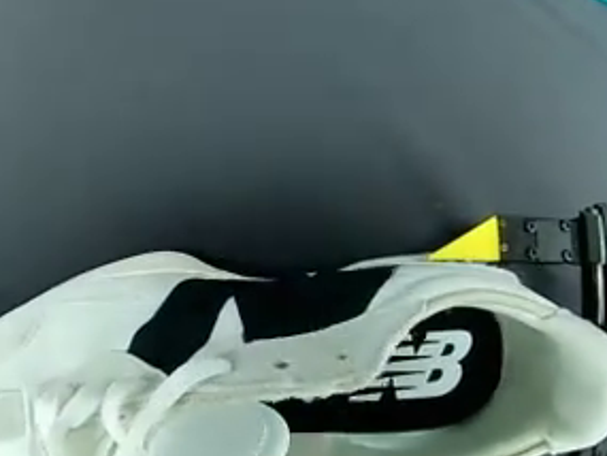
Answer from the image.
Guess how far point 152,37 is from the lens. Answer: approx. 20.6 cm
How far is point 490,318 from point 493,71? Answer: approx. 15.8 cm
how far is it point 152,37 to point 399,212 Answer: approx. 15.1 cm
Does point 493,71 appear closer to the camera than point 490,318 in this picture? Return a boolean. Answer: false
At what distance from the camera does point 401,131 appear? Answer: approx. 23.8 cm
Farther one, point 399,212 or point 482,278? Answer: point 399,212
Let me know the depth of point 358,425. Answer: approx. 18.3 cm
